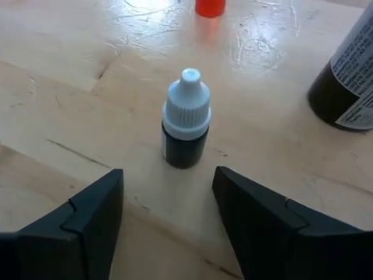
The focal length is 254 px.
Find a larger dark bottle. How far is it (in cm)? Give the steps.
Position in the image: (364, 70)
Edge pixels: (354, 24), (354, 130)
Size in the image = 130 − 24 = 106 px
True size ≈ 4.2 cm
Depth = focal length × true size / size in the image = 254 × 4.2 / 106 = 10.1 cm
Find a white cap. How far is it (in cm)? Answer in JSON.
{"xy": [185, 116], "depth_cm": 7.9}
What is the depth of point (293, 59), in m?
0.12
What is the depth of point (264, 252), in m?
0.07
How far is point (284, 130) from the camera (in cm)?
10.7
